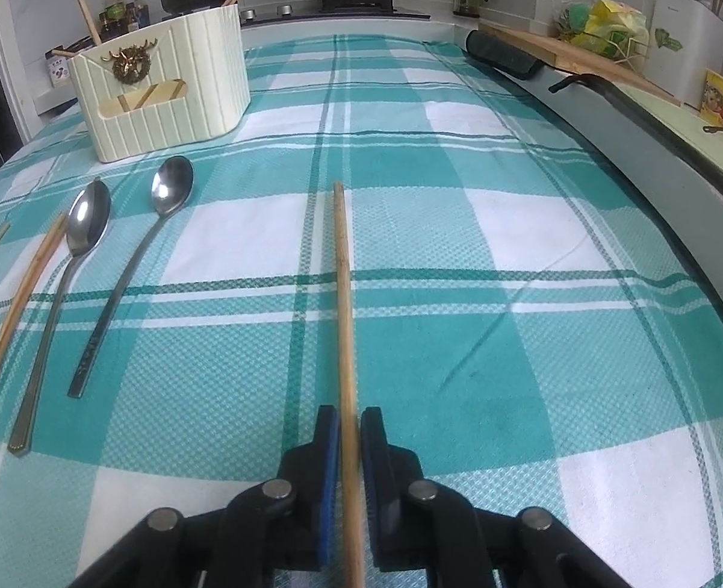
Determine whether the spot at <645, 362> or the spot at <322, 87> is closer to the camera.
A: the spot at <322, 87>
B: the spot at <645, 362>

B

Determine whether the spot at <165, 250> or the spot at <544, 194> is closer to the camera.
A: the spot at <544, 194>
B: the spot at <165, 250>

B

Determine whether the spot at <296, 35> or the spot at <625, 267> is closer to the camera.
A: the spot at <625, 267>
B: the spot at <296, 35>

A

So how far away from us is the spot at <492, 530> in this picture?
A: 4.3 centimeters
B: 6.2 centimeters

B

